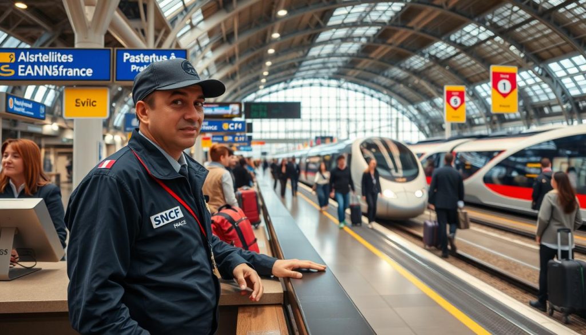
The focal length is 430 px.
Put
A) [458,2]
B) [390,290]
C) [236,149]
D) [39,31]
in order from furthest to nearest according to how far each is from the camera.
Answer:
[236,149], [458,2], [39,31], [390,290]

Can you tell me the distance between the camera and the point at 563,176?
15.8 ft

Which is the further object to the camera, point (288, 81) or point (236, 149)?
point (288, 81)

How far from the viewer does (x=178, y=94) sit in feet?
4.77

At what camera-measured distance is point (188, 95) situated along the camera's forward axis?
1.48 m

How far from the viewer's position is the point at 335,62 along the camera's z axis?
159 ft

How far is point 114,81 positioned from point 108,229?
543cm

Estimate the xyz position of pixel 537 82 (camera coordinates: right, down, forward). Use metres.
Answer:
(18.70, -6.47, 32.97)

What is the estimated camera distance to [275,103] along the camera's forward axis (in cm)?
2214

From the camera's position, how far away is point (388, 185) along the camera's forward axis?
10.7m

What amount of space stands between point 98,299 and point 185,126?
608mm

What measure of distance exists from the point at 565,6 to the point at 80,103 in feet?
83.2

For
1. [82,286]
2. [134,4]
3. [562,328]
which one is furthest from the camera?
[134,4]

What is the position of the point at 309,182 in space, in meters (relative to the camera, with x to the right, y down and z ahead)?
(0.96, 0.85, 24.55)

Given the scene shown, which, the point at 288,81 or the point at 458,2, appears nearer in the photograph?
the point at 458,2

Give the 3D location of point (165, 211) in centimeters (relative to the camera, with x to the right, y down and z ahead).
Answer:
(-41, 14, 138)

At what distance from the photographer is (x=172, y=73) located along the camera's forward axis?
1.42 metres

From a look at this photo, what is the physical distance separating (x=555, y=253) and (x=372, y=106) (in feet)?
177

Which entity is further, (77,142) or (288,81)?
(288,81)

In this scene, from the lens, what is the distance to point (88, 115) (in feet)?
21.0

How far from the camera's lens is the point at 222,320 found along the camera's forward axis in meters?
2.34

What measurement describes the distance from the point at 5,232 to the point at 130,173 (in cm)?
150

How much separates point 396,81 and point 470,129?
9528 mm
